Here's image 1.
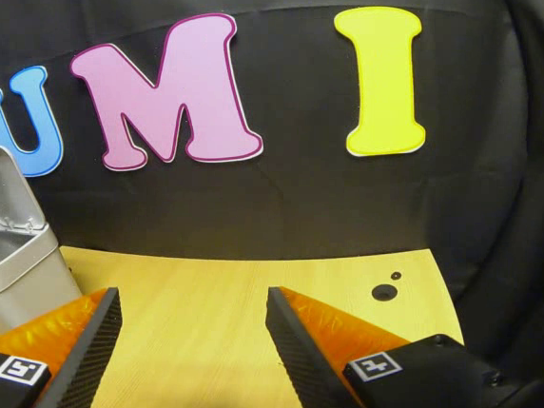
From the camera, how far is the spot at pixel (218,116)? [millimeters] 500
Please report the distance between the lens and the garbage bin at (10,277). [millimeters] 360
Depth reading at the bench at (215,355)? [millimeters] 464
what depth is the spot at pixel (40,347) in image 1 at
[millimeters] 73
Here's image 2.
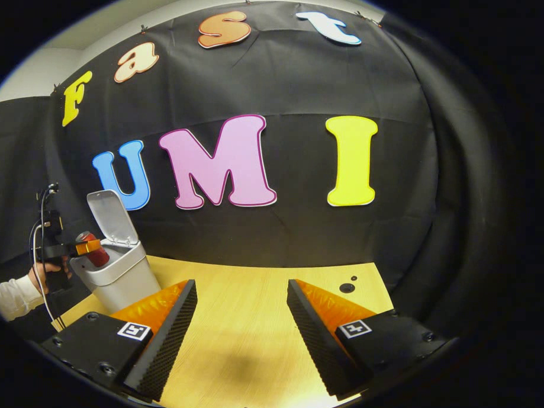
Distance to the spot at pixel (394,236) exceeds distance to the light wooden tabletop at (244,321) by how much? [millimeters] 145
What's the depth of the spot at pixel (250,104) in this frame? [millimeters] 455
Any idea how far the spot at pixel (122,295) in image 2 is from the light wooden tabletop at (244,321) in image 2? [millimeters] 361
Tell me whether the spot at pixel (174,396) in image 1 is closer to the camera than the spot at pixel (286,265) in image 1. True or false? true
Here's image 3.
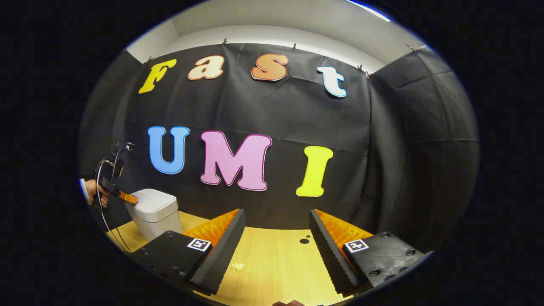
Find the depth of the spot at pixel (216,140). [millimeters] 682
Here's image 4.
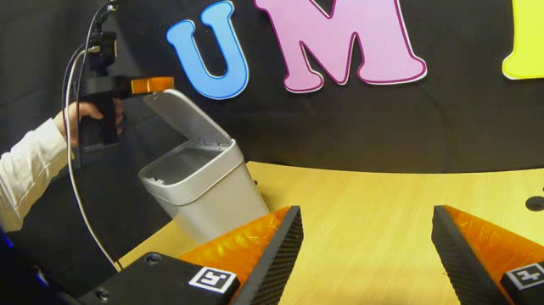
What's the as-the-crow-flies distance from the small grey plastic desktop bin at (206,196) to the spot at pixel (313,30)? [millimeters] 445
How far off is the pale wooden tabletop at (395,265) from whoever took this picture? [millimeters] 429
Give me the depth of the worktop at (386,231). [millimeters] 510
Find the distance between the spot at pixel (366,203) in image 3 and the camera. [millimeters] 804
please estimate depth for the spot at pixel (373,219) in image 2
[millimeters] 557
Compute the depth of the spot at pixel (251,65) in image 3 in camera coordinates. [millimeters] 666
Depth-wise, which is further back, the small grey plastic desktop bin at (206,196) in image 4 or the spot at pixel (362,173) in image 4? spot at pixel (362,173) in image 4
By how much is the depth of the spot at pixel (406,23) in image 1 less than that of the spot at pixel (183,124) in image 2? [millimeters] 74
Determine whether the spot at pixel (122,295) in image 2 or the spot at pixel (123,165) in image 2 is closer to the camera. spot at pixel (122,295) in image 2
